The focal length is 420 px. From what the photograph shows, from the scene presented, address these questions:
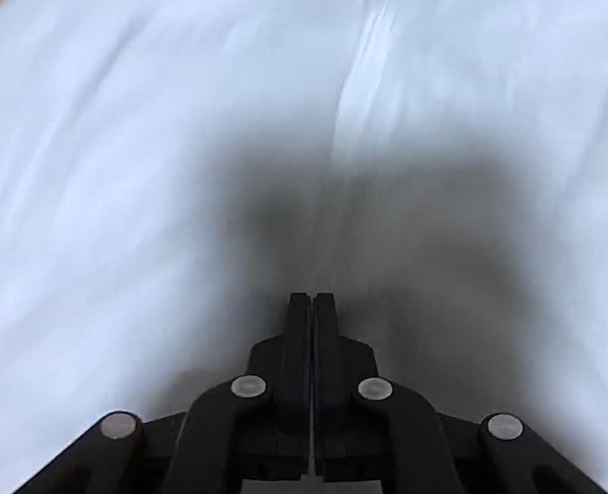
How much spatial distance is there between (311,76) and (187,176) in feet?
0.186

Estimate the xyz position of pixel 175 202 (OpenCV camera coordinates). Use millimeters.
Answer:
(-43, -14, 137)

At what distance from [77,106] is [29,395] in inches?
4.38

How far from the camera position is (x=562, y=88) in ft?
0.407

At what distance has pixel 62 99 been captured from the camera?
136 mm

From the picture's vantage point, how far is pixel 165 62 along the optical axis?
0.457 ft

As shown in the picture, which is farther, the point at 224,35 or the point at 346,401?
the point at 224,35

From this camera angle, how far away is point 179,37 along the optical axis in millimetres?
140

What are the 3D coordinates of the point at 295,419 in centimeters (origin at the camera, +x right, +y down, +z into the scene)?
(-0.2, 3.4, 7.7)

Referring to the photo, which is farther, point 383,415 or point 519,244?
point 519,244

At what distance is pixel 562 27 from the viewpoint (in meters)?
0.124

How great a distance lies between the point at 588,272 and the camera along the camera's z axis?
11.4 cm

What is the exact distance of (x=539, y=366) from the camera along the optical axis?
0.370 feet

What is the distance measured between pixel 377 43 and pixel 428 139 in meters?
0.044

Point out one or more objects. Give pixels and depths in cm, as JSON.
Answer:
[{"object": "white puffer jacket", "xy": [110, 131], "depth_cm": 13.7}]

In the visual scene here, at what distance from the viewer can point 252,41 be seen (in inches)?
5.60

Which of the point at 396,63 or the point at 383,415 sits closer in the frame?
the point at 383,415

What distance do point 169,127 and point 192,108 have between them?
0.41 inches
